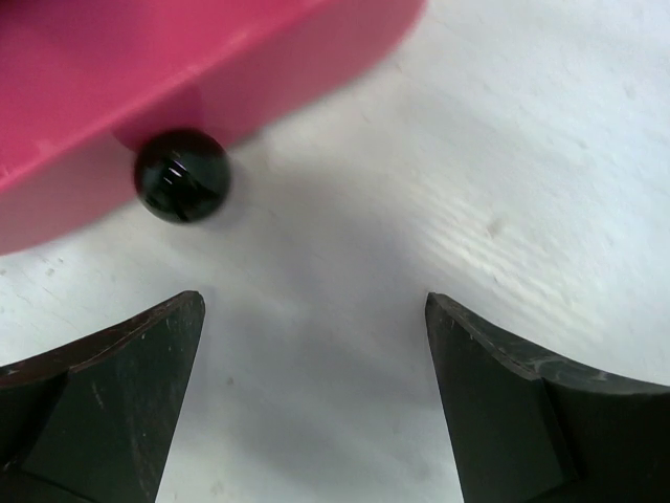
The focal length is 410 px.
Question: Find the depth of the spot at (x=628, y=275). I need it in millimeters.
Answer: 144 mm

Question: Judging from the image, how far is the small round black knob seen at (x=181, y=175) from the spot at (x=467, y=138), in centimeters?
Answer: 10.0 cm

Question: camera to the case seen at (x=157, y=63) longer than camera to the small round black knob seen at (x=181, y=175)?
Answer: yep

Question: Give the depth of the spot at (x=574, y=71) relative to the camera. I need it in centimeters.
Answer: 14.3 cm

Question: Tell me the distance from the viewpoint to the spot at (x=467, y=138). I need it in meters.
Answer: 0.149 m

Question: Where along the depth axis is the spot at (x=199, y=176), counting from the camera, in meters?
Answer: 0.128 m

